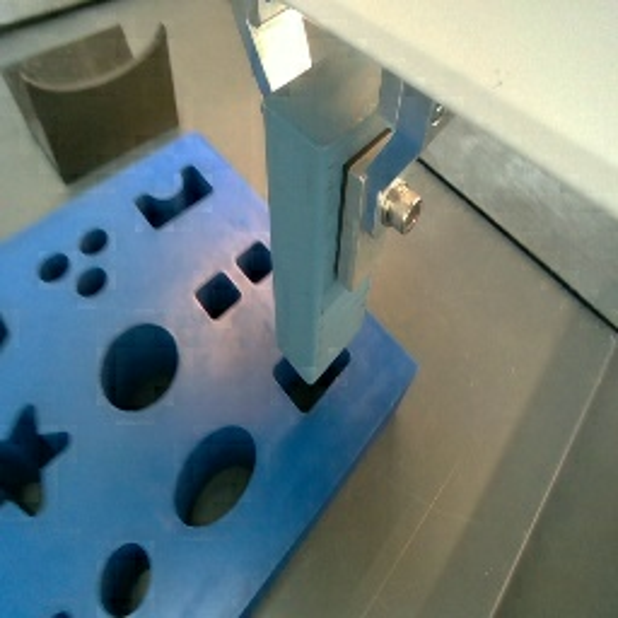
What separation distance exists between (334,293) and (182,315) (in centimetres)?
11.6

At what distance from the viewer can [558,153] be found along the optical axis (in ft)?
0.212

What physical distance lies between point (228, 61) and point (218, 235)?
0.900ft

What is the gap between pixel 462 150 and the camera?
0.383 metres

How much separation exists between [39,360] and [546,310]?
1.247ft

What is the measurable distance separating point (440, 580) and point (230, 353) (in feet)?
0.530

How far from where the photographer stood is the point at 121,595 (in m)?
0.186

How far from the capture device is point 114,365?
22.6 cm

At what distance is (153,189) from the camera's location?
0.912ft

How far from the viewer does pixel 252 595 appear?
16.9 cm

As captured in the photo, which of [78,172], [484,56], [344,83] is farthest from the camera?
[78,172]

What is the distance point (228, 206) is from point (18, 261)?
0.137 meters

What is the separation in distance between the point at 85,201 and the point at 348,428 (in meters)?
0.217

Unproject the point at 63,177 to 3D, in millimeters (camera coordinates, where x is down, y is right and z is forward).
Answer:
(-91, -214, 336)

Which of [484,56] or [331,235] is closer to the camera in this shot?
[484,56]

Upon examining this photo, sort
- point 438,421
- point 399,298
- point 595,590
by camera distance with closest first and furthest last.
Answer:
point 595,590 → point 438,421 → point 399,298

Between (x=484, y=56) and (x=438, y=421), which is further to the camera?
(x=438, y=421)

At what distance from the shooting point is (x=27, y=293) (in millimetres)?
228

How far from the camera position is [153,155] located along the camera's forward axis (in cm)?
29.5

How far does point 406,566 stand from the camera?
22.6 cm

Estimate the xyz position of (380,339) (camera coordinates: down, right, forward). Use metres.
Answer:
(0.013, 0.049, 0.238)

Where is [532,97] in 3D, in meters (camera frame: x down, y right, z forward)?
(-0.028, 0.040, 0.065)

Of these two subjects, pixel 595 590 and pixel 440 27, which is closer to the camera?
pixel 440 27
